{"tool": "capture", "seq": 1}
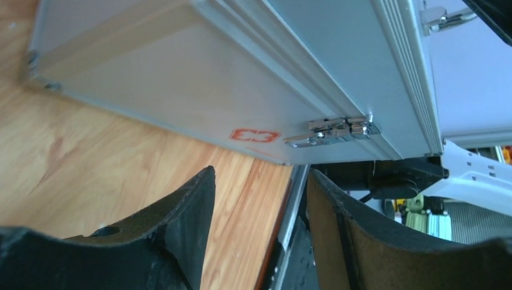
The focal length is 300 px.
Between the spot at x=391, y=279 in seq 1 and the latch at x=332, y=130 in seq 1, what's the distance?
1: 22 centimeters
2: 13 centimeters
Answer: 2
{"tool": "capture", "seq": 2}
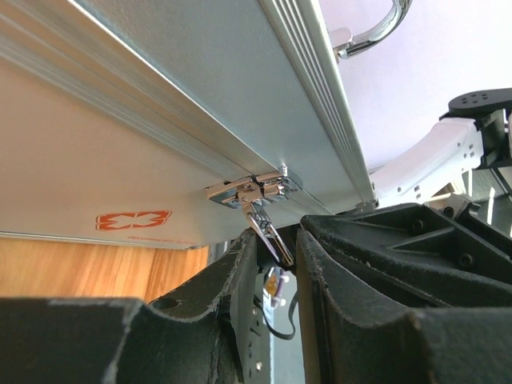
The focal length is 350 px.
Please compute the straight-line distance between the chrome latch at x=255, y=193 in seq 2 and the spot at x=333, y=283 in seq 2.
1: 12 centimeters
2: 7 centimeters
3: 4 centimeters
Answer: 2
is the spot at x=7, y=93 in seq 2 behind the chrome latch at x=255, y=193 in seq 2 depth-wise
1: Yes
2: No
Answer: 2
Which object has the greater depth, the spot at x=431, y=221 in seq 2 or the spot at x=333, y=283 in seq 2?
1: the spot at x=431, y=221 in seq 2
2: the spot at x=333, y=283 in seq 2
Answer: 1
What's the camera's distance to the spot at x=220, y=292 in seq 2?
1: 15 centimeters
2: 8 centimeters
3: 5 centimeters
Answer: 2
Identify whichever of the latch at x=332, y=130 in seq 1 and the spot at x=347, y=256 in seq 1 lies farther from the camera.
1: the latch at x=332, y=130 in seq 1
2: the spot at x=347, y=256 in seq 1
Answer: 1
